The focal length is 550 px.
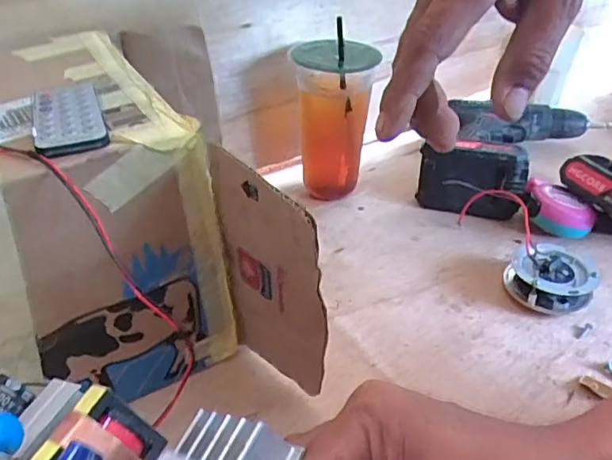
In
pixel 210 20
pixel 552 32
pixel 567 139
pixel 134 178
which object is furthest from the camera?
pixel 567 139

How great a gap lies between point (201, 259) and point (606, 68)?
2.828ft

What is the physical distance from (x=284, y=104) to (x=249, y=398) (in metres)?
0.310

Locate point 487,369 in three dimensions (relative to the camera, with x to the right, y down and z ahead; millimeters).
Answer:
(140, 108, 422)

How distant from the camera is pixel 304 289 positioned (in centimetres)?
33.0

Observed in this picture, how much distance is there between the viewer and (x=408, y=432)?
207 mm

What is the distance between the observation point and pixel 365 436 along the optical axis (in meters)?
0.213

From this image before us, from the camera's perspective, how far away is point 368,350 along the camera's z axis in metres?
0.439

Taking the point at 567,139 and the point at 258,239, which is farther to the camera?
the point at 567,139

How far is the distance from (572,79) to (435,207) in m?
0.473

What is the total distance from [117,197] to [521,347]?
32.5 cm

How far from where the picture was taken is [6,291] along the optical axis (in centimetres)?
30.8

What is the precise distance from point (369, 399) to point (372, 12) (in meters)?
0.491

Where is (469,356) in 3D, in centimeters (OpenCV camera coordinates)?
(12.9, 9.9, 43.0)

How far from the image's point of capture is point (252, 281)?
372mm

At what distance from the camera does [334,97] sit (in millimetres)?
521

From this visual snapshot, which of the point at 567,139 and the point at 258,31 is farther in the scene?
the point at 567,139

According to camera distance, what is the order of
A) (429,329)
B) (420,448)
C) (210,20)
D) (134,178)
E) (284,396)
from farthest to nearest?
(210,20), (429,329), (284,396), (134,178), (420,448)

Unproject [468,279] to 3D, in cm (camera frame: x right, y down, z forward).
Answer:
(14.9, 4.5, 50.2)

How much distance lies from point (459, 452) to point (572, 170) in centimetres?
42.7

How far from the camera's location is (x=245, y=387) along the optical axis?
0.415m

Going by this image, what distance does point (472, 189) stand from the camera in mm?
551

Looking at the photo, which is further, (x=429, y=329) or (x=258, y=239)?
(x=429, y=329)
